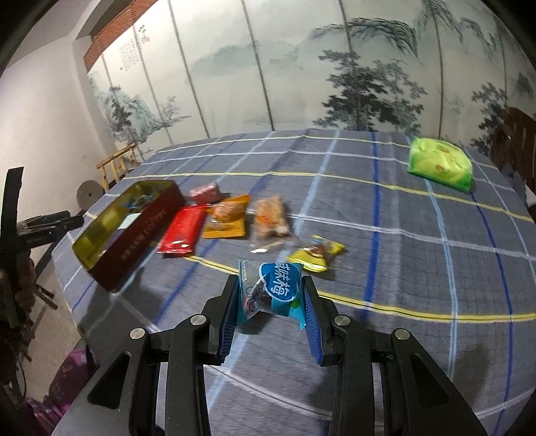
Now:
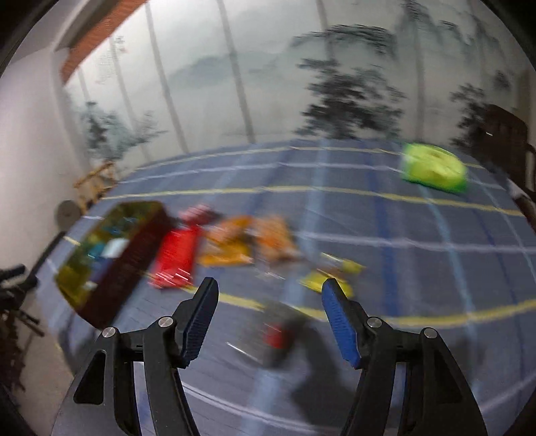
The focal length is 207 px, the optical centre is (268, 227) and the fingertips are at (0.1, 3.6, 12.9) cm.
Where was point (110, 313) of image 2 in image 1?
[119, 276]
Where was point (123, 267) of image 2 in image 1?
[135, 237]
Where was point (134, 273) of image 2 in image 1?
[144, 242]
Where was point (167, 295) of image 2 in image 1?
[169, 261]
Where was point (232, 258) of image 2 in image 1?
[230, 232]
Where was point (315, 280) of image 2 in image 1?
[301, 258]
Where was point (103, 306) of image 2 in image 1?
[113, 271]
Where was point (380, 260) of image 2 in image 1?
[367, 246]
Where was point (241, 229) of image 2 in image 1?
[238, 207]
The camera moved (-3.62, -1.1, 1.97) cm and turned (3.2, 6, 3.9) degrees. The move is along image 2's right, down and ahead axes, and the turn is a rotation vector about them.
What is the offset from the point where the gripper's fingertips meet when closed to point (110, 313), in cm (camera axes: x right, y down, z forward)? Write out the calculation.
Same point in image 1: (119, 276)
Lens distortion: too large to triangulate
Depth by eye ~ 20.6 cm
Right of the camera ~ -22.1 cm
Down from the camera ~ 11.9 cm
Offset = (right, down, depth) - fingertips = (-22.1, 11.9, 20.6) - (0.1, 3.6, 12.9) = (-22.2, 8.3, 7.7) cm
Would closing now pinch that exact spot? no
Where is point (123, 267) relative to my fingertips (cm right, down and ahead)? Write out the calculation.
Same point in image 1: (135, 237)
Lens distortion: too large to triangulate
Depth by eye ~ 23.7 cm
Right of the camera ~ -20.6 cm
Down from the camera ~ 5.6 cm
Offset = (right, down, depth) - fingertips = (-20.6, 5.6, 23.7) - (0.1, 3.6, 12.9) = (-20.7, 2.0, 10.8) cm
Would closing now pinch that exact spot? no
